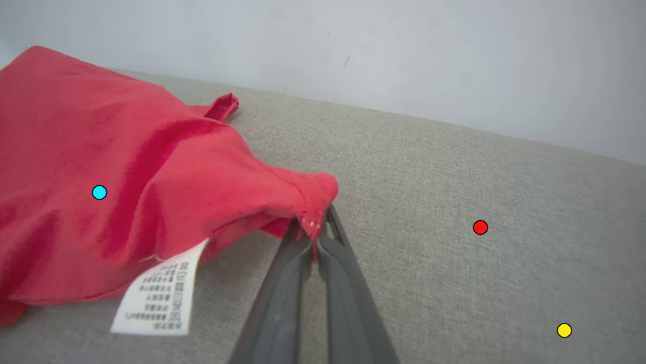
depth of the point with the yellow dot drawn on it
roughly 11.3 cm

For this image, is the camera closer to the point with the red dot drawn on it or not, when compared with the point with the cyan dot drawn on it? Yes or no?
no

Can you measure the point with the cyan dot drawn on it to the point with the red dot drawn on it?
roughly 21.6 cm

